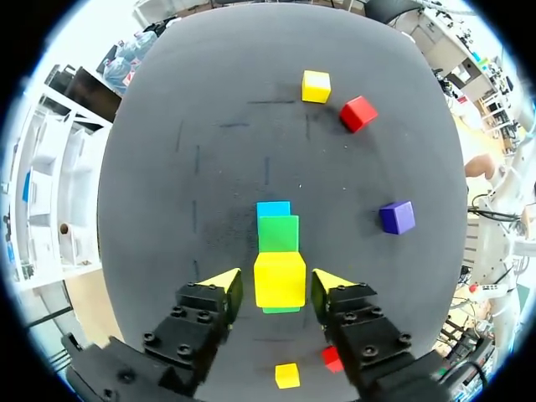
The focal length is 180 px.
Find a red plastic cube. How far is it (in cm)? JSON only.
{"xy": [358, 112], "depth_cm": 16.1}
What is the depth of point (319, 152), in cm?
19.0
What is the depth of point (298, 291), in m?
0.097
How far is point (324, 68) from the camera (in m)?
0.197
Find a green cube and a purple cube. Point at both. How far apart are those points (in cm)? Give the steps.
Green cube: pixel (278, 230), depth ≈ 12.8 cm
Purple cube: pixel (397, 217), depth ≈ 15.6 cm
Gap across the image ≈ 12.8 cm
Depth gap = 15.6 - 12.8 = 2.8 cm
Straight-line distance = sqrt(gap across the image^2 + depth gap^2) = sqrt(12.8^2 + 2.8^2) = 13.1 cm
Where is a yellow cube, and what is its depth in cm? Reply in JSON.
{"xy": [315, 84], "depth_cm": 16.3}
